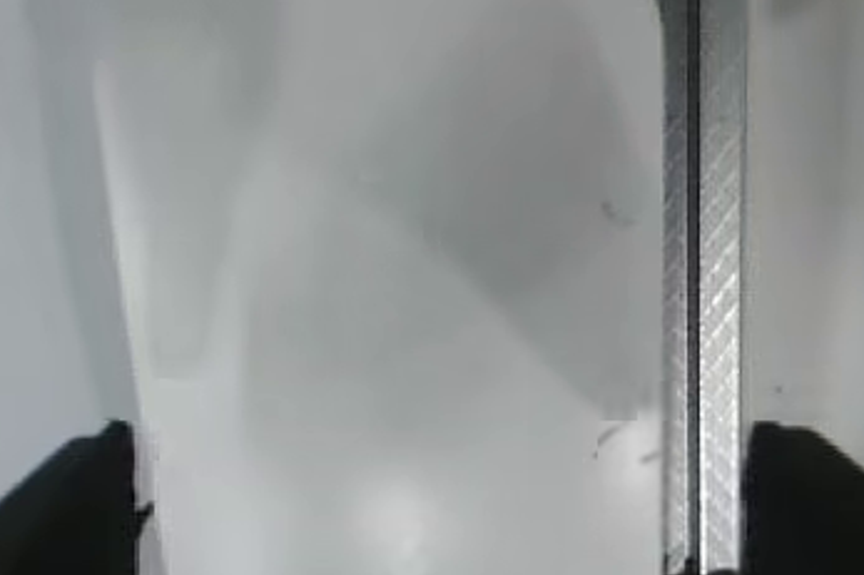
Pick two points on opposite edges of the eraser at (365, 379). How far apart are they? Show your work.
Real span ≈ 5.9 cm
Endpoints: (136, 383), (662, 376)
Apparent span = √((662 − 136)² + (383 − 376)²) = 526 px
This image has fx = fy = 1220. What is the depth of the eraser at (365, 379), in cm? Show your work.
Distance = focal length × real span / apparent span = 1220 × 5.9 / 526 = 13.7 cm
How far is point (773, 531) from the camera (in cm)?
11.0
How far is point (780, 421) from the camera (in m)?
0.19
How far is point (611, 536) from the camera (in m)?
0.14
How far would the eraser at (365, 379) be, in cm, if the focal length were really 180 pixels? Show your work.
Distance = focal length × real span / apparent span = 180 × 5.9 / 526 = 2.0 cm
